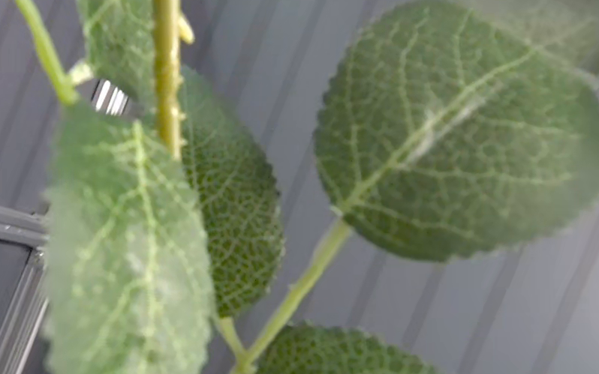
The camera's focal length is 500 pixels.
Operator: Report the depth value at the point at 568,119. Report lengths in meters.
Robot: 0.092m
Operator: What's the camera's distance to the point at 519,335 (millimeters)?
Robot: 560mm
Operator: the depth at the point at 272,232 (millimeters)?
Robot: 100mm
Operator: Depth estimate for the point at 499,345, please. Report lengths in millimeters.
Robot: 560mm
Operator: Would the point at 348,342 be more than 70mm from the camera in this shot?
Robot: Yep
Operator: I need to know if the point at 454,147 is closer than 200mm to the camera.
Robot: Yep
